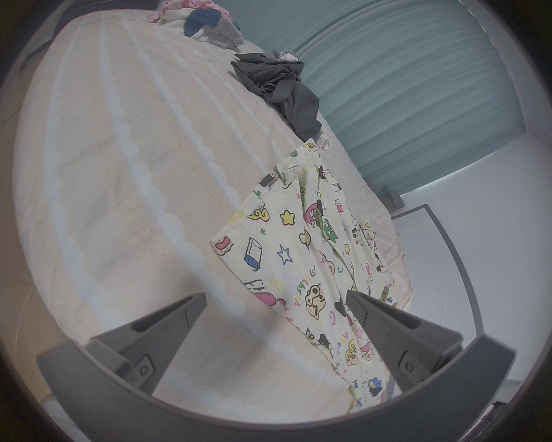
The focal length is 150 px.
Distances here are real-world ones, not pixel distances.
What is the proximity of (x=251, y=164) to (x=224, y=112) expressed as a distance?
0.109 metres

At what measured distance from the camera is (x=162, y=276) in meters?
0.088

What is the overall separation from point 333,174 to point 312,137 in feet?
0.465

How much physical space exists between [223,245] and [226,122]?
0.619ft

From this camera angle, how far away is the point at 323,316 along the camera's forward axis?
0.591 feet

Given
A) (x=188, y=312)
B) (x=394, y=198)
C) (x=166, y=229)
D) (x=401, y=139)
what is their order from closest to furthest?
(x=188, y=312)
(x=166, y=229)
(x=401, y=139)
(x=394, y=198)

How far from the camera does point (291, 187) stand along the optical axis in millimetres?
233

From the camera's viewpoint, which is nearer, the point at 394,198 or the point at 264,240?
the point at 264,240

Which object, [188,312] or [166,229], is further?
[166,229]

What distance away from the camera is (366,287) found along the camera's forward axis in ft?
1.012

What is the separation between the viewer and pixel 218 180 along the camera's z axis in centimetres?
15.4

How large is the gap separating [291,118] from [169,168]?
1.121 feet

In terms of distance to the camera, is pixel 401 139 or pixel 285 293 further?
pixel 401 139

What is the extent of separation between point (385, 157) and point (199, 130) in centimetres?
166.2

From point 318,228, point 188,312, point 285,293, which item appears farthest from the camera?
point 318,228

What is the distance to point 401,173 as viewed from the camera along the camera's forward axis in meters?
1.227

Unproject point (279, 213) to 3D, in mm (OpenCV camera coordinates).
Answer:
(5, -10, 200)

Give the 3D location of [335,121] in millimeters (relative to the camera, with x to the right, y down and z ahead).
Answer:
(561, -929, 1177)

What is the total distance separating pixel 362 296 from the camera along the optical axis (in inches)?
2.93

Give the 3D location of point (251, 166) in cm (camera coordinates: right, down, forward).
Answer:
(-3.3, -7.7, 20.1)

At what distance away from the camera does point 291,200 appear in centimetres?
22.4

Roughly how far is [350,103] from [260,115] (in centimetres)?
130.6

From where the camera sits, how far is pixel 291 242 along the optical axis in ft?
0.639
